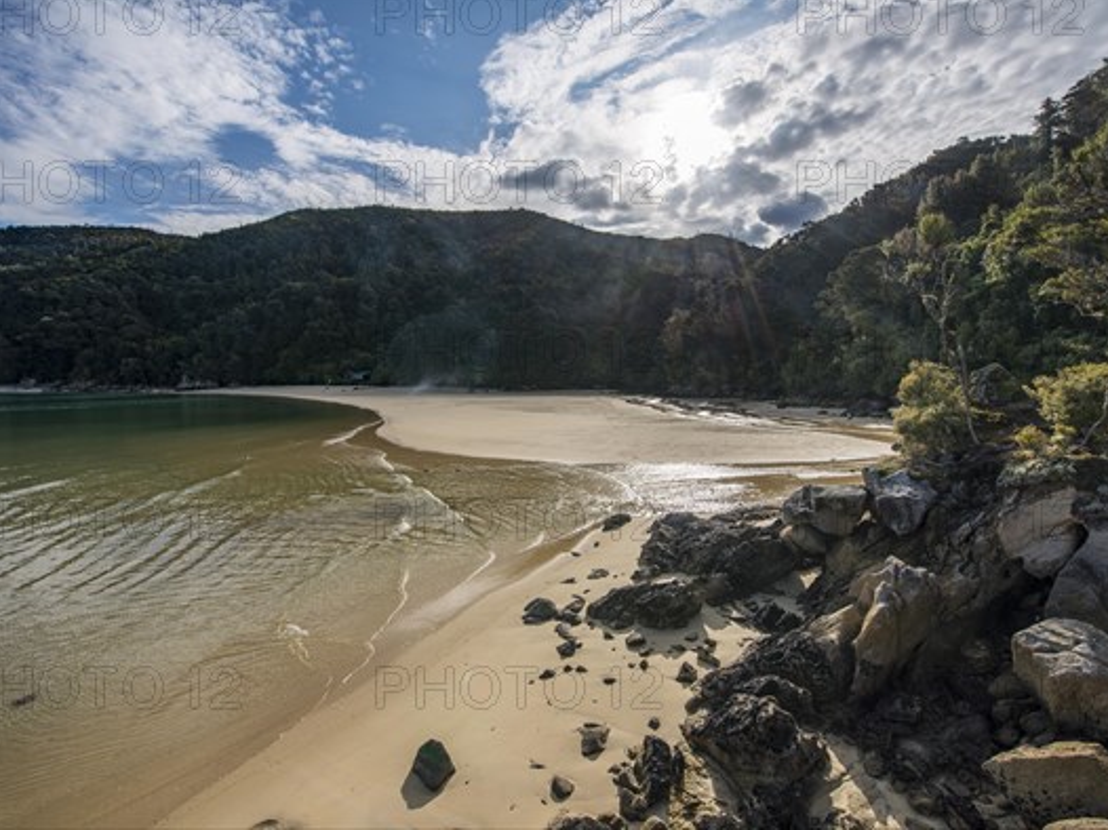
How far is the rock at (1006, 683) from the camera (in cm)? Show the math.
Edge pixels: (987, 690), (1028, 690)
Actual size ≈ 37.7 cm
Size in pixels = 1028 − 987 = 41 px
Focal length ≈ 580 px
Depth = focal length × actual size ÷ size in pixels = 580 × 37.7 ÷ 41 = 533.3 cm
